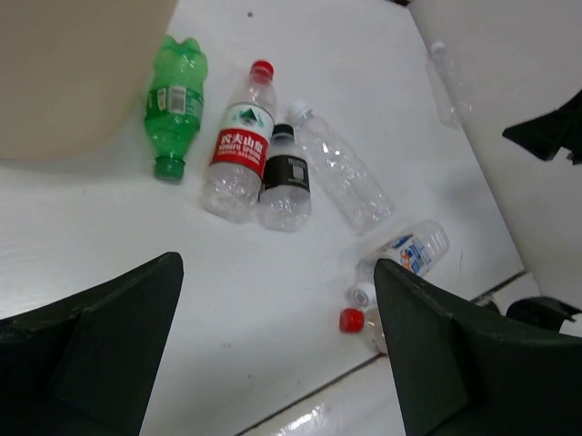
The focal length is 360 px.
Q1. If the green bottle seen at 174,101 started tipping sideways toward the blue-white-label bottle seen at 410,250, which side of the green bottle seen at 174,101, left or right as the camera sees it, would need a brace?
A: left
B: right
A1. B: right

Q2. To move the blue-white-label bottle seen at 410,250 farther from the middle of the picture, which way would it have to go, right or left?
A: left
B: right
A2. B: right

Q3. The green bottle seen at 174,101 sits toward which compass direction, east or west, if this photo was taken with the camera level and looking north?
A: east
B: west
A3. B: west

Q4. Scrolling through this picture from its upper end, which of the dark-label bottle seen at 285,173 or the red-capped bottle seen at 352,319 do you come across first?
A: the red-capped bottle
B: the dark-label bottle
A4. B: the dark-label bottle

